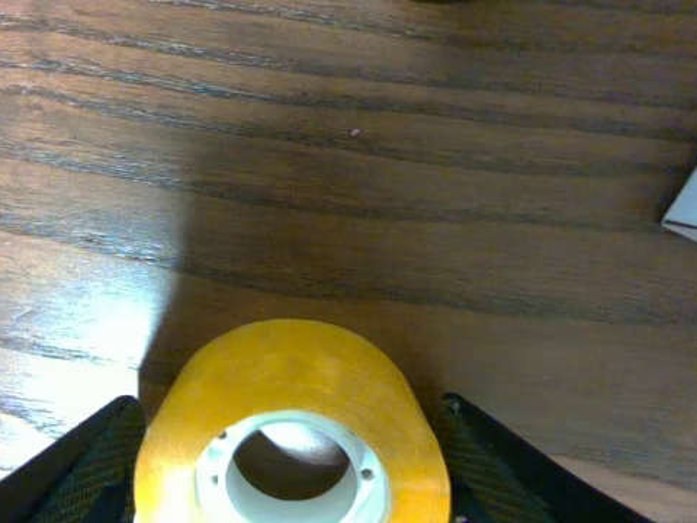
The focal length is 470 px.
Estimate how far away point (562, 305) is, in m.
0.092
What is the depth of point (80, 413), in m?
0.101
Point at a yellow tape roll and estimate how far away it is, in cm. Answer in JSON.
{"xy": [285, 369], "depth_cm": 7.9}
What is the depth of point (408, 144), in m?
0.087
